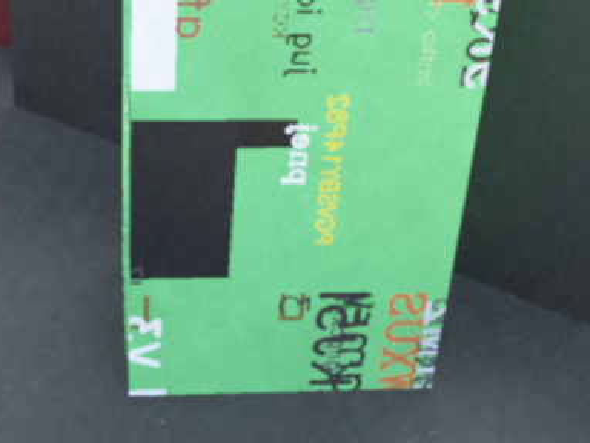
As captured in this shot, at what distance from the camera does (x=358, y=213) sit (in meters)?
0.351

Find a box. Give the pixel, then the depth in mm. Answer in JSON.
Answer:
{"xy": [298, 100], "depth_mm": 329}

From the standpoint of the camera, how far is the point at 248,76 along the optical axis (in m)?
0.322

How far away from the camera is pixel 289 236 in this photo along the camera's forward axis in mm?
352

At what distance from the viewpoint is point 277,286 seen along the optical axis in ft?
1.187

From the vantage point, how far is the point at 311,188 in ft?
1.130

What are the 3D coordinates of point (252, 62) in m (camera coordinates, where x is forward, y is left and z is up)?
(0.320, 0.011, 0.041)

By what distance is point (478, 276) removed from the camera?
442mm

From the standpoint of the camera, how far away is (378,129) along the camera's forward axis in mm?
337

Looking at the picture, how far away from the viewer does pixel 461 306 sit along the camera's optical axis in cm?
43.0
